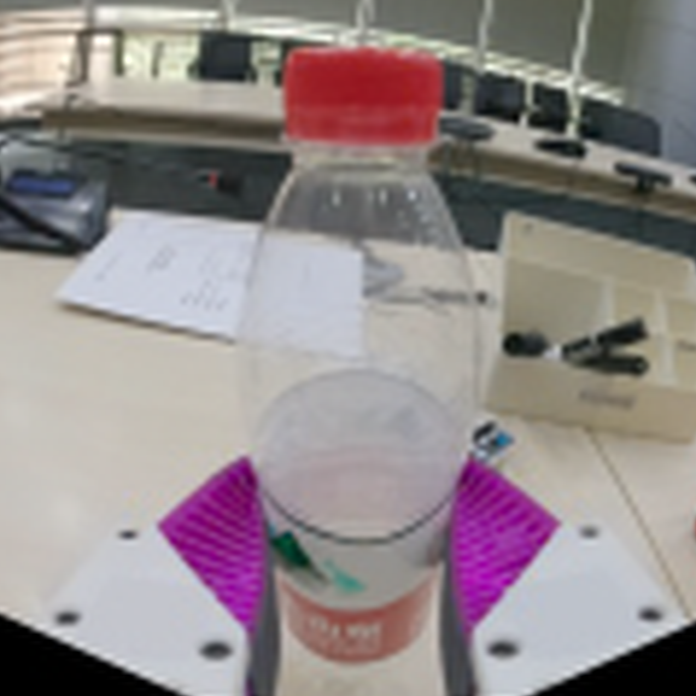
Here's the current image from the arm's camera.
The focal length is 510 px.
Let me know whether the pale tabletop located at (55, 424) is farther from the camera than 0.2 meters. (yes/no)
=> Yes.
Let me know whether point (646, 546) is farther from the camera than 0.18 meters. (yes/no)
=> Yes.
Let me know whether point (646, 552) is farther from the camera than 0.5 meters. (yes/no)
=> No.
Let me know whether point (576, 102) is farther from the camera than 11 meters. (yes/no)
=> No.
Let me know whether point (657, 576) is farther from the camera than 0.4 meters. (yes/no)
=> No.
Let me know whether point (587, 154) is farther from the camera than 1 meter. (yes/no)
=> Yes.
